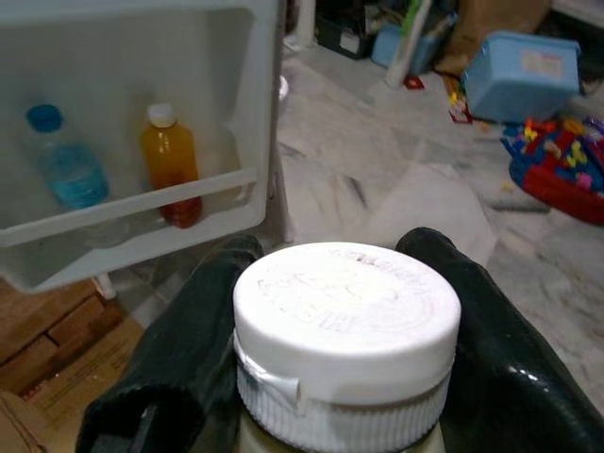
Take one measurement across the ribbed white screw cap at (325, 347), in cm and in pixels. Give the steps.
Actual size ≈ 3.4 cm
Edges: (234, 347), (455, 347)
Size in pixels = 455 − 234 = 221 px
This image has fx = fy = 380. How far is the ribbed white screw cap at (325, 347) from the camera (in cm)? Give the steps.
Depth = focal length × actual size / size in pixels = 380 × 3.4 / 221 = 5.8 cm
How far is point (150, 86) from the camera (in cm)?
42.8
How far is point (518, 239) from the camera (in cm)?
101.3
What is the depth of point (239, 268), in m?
0.072
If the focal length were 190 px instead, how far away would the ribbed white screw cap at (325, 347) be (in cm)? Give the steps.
Depth = focal length × actual size / size in pixels = 190 × 3.4 / 221 = 2.9 cm
